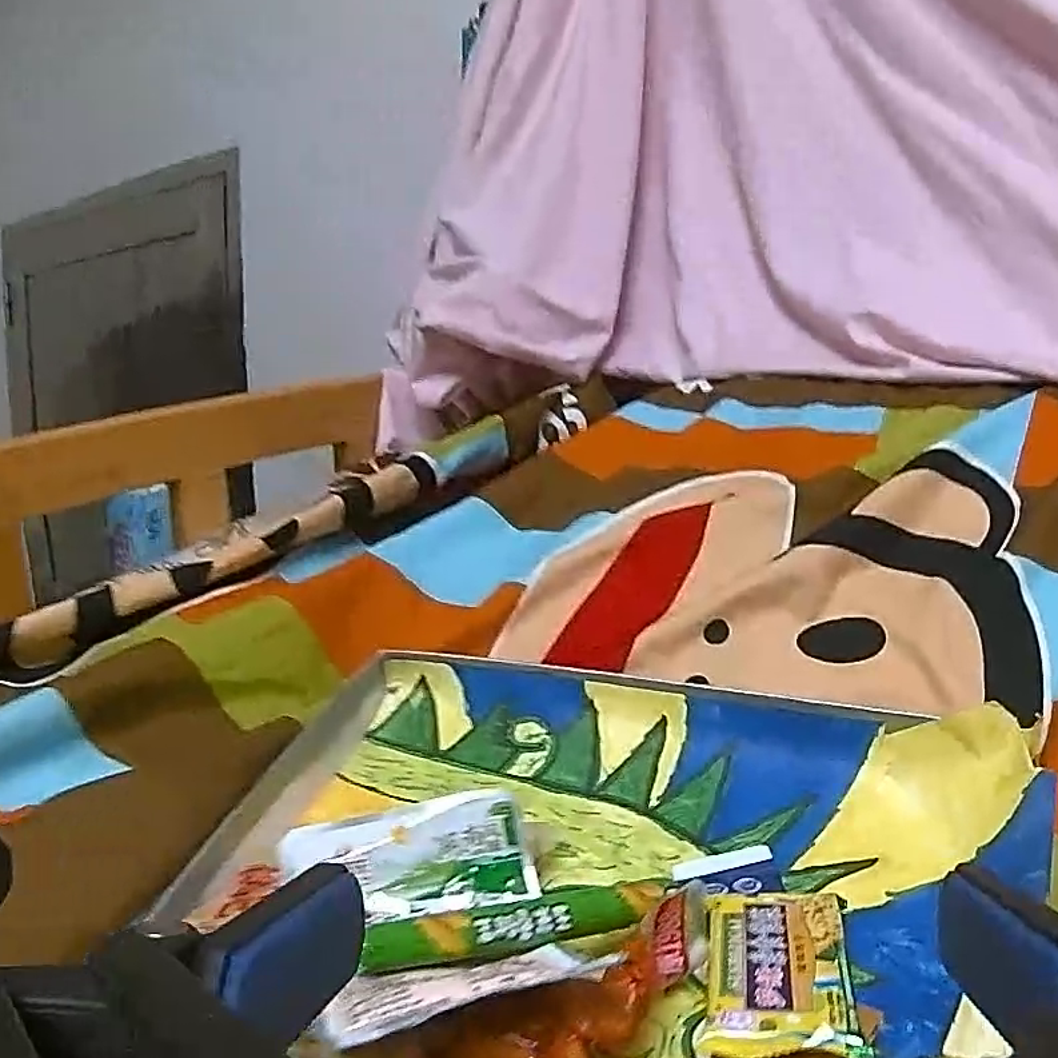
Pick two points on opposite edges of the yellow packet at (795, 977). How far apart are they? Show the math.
Physical size ≈ 5.0 cm
Edges: (707, 977), (851, 978)
Size in the image = sqrt((851 - 707)^2 + (978 - 977)^2) = 144 px
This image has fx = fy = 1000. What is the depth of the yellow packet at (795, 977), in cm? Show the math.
Distance from the camera = focal length * physical size / size in the image = 1000 * 5.0 / 144 = 34.7 cm
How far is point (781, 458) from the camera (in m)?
0.629
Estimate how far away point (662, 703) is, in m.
0.502
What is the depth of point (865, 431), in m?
0.631
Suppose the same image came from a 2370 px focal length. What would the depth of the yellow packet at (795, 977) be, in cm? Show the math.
Distance from the camera = focal length * physical size / size in the image = 2370 * 5.0 / 144 = 82.3 cm
